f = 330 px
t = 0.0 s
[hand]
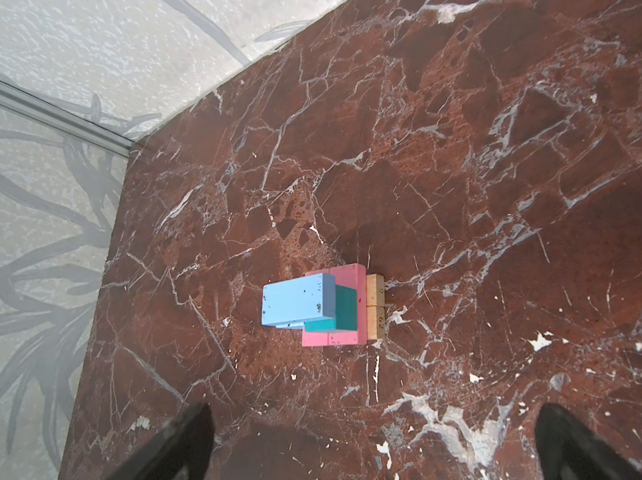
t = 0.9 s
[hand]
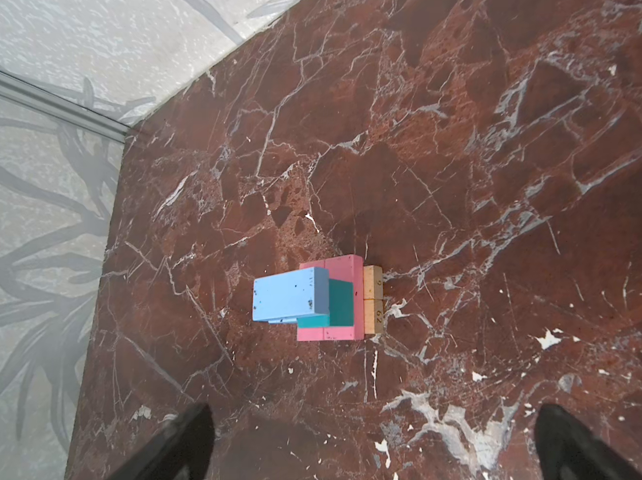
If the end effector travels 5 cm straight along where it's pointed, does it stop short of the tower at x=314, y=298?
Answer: Yes.
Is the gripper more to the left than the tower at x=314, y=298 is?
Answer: No.
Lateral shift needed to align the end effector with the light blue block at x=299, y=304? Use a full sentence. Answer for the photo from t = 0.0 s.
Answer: Laterally, the light blue block at x=299, y=304 lies away from the gripper tips by 4.8 cm left.
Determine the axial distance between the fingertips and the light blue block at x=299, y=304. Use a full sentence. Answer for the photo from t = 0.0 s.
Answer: The forward offset of the light blue block at x=299, y=304 from the gripper's fingertips along the tool axis is 12.8 cm.
